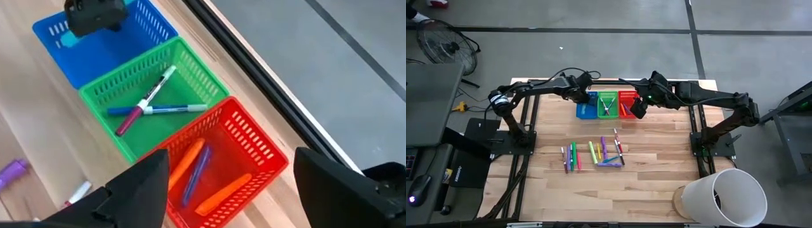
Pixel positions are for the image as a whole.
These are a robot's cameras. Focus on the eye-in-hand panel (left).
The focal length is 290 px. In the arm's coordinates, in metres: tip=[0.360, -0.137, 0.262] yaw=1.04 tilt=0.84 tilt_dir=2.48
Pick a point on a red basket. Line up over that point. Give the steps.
Red basket: pixel (224, 171)
Where the gripper would land: (185, 227)
Offset right in the picture ≈ 0.050 m
Offset up in the picture ≈ 0.071 m
Picture right, in the arm's axes = (cos(yaw), sin(yaw)) = (cos(1.04), sin(1.04)) = (0.506, 0.862)
Picture up, in the arm's axes = (-sin(yaw), cos(yaw)) = (-0.862, 0.506)
Move = offset right * picture right + offset up * picture up = 0.050 * (0.506, 0.862) + 0.071 * (-0.862, 0.506) = (-0.036, 0.079) m
New position = tip + move = (0.360, -0.137) + (-0.036, 0.079) = (0.324, -0.058) m
Distance to move = sqrt((-0.036)^2 + 0.079^2) = 0.087 m
Lined up already (within 0.02 m)? 0.087 >= 0.02, so no
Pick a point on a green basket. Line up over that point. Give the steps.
Green basket: pixel (182, 89)
Where the gripper would land: (185, 227)
Offset right in the picture ≈ -0.012 m
Offset up in the picture ≈ 0.188 m
Picture right, in the arm's axes = (cos(yaw), sin(yaw)) = (cos(1.04), sin(1.04)) = (0.506, 0.862)
Picture up, in the arm's axes = (-sin(yaw), cos(yaw)) = (-0.862, 0.506)
Move = offset right * picture right + offset up * picture up = -0.012 * (0.506, 0.862) + 0.188 * (-0.862, 0.506) = (-0.168, 0.085) m
New position = tip + move = (0.360, -0.137) + (-0.168, 0.085) = (0.192, -0.052) m
Distance to move = sqrt((-0.168)^2 + 0.085^2) = 0.188 m
Lined up already (within 0.02 m)? 0.188 >= 0.02, so no
